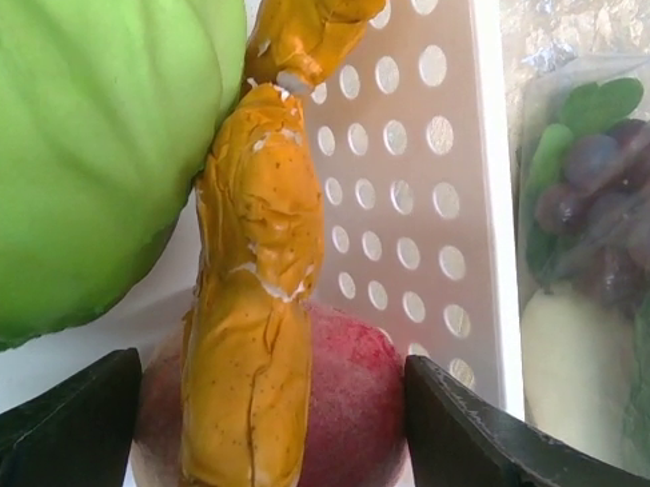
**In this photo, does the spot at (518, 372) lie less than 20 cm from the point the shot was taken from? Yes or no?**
yes

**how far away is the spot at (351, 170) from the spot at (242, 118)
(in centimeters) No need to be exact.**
Straight line: 7 cm.

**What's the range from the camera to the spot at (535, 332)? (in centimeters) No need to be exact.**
Somewhere near 24 cm.

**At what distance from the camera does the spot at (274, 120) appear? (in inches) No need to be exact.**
Depth: 4 in.

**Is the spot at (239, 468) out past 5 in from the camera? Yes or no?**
no

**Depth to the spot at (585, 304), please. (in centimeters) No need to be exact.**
Its depth is about 21 cm.

